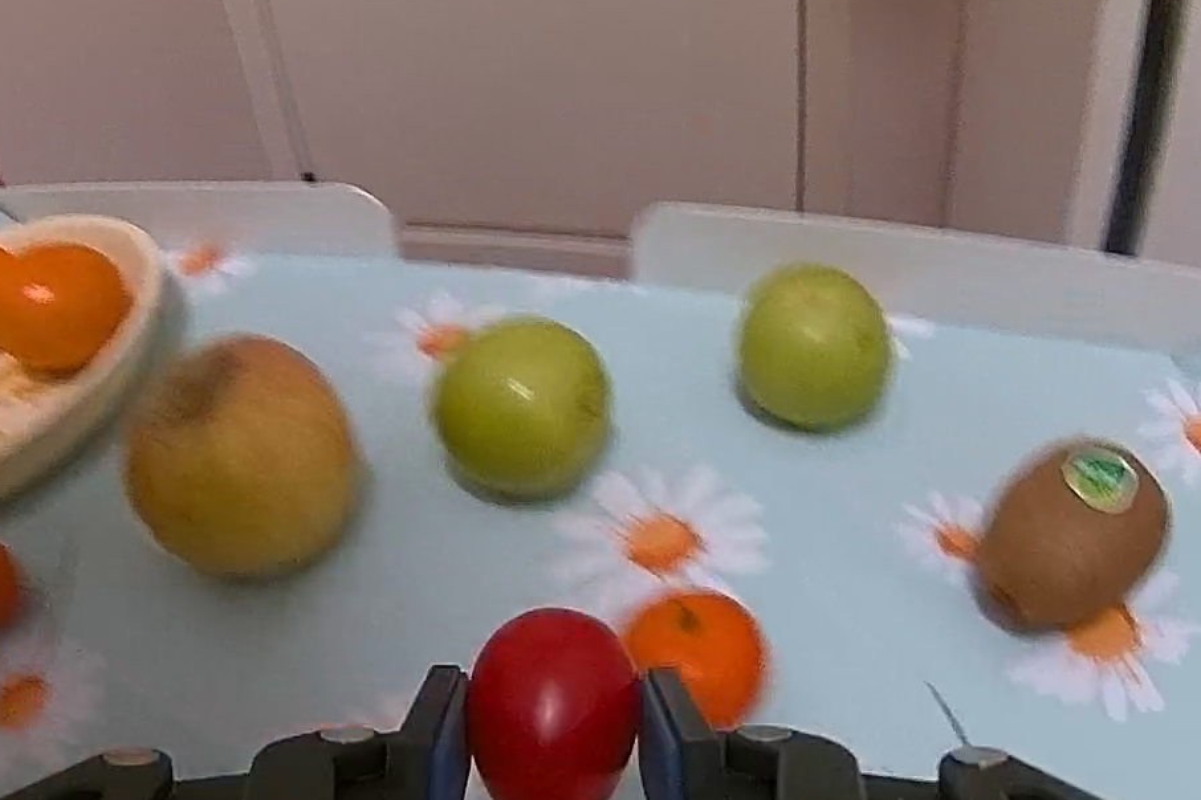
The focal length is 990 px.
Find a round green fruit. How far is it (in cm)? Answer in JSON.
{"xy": [521, 392], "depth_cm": 28.8}
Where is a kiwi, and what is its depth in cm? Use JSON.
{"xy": [1074, 535], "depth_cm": 23.7}
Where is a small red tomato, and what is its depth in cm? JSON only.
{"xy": [550, 692], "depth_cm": 13.0}
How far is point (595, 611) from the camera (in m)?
0.28
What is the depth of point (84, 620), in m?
0.30
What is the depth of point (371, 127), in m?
1.41
